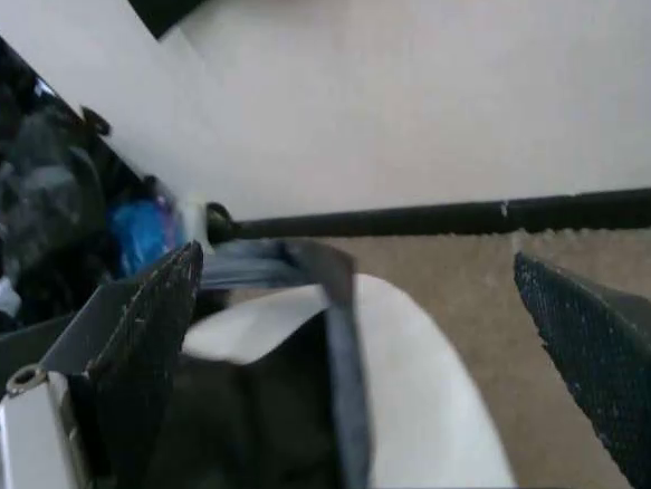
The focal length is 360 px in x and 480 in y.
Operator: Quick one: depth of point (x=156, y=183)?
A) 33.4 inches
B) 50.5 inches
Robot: A) 33.4 inches
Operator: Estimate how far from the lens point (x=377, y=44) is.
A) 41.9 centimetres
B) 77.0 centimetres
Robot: A) 41.9 centimetres
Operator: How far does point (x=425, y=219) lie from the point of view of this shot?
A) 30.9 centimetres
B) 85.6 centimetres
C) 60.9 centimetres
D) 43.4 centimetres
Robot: C) 60.9 centimetres
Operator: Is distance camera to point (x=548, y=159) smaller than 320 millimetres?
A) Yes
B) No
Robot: B) No
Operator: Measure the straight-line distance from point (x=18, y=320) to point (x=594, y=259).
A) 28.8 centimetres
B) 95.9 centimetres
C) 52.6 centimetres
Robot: B) 95.9 centimetres
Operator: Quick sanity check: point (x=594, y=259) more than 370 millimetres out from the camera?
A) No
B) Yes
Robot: B) Yes
